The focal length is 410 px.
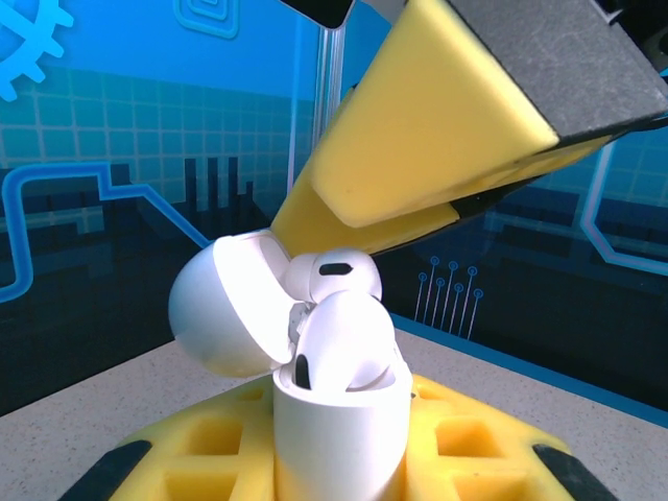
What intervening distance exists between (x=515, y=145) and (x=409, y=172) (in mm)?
17

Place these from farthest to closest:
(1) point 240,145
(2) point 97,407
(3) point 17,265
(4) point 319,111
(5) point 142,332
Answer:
(4) point 319,111 > (1) point 240,145 > (5) point 142,332 > (2) point 97,407 > (3) point 17,265

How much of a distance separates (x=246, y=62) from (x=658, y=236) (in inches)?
26.80

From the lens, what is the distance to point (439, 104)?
0.066 m

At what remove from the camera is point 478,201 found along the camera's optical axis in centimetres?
13.9

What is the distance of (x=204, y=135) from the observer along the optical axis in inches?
24.93

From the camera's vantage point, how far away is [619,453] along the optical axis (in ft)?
1.664

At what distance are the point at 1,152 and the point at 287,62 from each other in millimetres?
478

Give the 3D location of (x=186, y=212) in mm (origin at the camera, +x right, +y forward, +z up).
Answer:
(-233, 640, 59)

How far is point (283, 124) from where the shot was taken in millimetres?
773

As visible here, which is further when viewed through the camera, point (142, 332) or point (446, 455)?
point (142, 332)

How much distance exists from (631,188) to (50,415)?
2.735 feet

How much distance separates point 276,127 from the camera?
756 mm

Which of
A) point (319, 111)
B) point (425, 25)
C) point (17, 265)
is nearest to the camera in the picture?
point (425, 25)

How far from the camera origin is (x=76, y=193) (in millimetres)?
501

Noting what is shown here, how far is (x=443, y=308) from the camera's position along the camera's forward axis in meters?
0.790

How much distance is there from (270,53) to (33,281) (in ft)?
1.662

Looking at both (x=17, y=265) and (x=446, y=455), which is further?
(x=17, y=265)

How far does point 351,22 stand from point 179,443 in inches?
33.72

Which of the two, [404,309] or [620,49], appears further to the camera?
[404,309]

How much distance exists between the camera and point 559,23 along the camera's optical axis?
0.071 m

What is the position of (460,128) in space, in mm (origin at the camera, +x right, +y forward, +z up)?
(21, 66, 20)

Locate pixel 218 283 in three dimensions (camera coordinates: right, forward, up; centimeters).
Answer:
(-1.5, 5.3, -0.4)
